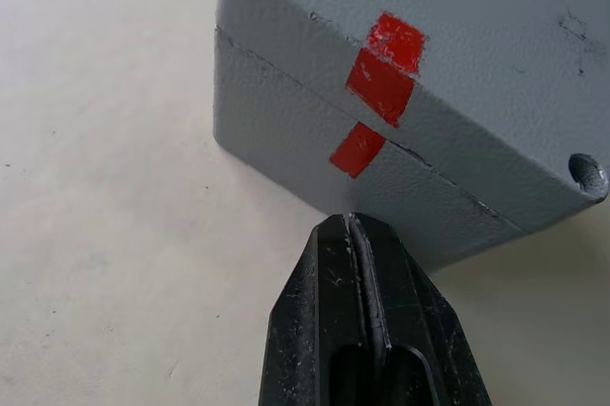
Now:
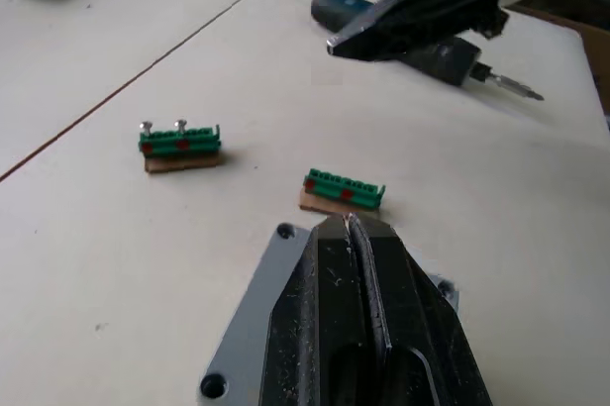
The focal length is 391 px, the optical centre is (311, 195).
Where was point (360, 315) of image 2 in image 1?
on the gripper
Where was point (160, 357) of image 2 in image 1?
[158, 53]
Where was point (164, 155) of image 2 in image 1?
out of view
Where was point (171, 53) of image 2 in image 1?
out of view
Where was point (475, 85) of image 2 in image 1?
out of view
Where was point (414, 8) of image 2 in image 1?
out of view
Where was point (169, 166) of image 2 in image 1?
out of view
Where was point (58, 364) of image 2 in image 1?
[9, 24]
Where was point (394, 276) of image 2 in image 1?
on the gripper
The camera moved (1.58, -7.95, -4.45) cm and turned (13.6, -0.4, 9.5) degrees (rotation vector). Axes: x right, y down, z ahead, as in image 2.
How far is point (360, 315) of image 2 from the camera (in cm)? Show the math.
In image 1: it moves with the camera, so can't triangulate
Depth by eye ≈ 6.2 cm
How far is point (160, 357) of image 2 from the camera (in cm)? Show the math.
In image 1: (158, 53)
Lens distortion: small
With the camera's turn undone = (158, 53) rotated by (-13.6, 0.4, -9.5) degrees = (155, 176)
Parallax in y = 176 - 357 = -181 px
Pixels from centre = 176 - 195 = -19 px
Depth = (focal length * move down - pixels from centre * move ahead) / parallax = (391 * (-7.95) - (-19) * (-4.45)) / (-181) = (-3108.45 - 84.55) / (-181) = -3193 / (-181) = 17.6 cm
